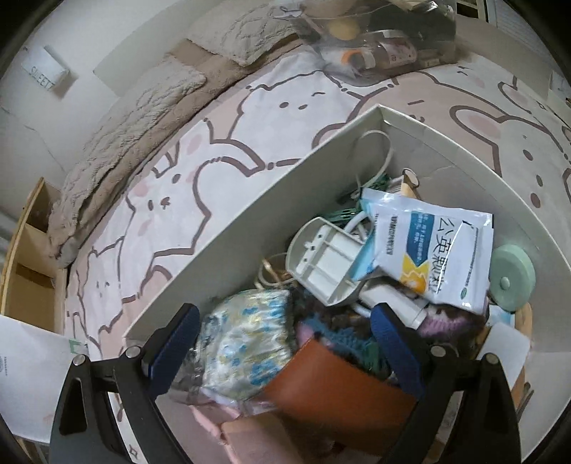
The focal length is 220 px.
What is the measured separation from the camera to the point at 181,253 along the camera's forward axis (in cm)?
32.3

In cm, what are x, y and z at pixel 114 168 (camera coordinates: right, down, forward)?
(-49.7, -22.4, 47.7)

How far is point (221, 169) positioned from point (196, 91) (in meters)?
0.36

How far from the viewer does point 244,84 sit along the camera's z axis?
0.46 meters

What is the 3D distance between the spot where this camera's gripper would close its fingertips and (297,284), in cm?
3.5

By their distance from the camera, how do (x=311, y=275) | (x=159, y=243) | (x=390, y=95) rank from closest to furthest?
(x=311, y=275) < (x=390, y=95) < (x=159, y=243)

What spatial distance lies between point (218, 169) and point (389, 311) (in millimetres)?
343

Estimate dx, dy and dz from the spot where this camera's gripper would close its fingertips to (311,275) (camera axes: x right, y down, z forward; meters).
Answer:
(0.020, -0.013, 0.023)

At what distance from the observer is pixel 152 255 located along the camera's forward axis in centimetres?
35.1

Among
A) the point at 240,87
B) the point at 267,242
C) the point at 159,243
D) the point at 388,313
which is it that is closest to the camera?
the point at 388,313

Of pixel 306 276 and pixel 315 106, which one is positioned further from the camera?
pixel 315 106

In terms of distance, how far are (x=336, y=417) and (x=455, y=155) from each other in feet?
0.57

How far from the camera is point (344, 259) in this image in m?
0.14

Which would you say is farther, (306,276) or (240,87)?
(240,87)

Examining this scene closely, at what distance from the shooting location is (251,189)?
304 mm

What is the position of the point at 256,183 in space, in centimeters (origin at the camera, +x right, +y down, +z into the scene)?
(-3.8, -8.7, 30.4)

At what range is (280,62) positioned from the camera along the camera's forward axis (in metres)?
0.40

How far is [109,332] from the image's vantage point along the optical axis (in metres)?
0.33

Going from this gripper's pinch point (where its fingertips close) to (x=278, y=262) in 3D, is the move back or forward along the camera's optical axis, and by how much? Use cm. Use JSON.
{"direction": "forward", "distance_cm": 5.0}

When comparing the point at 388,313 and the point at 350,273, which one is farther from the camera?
the point at 350,273

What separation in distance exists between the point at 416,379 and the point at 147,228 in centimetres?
46.9

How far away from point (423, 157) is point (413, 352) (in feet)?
0.46

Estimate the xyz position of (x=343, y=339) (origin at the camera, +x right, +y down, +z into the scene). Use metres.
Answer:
(0.040, 0.062, 0.130)

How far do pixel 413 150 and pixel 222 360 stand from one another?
0.702ft

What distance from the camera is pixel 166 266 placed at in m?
0.33

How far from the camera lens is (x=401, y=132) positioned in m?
0.13

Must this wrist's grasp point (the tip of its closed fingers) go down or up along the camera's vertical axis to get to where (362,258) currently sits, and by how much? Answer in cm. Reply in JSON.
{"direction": "up", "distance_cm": 2.6}
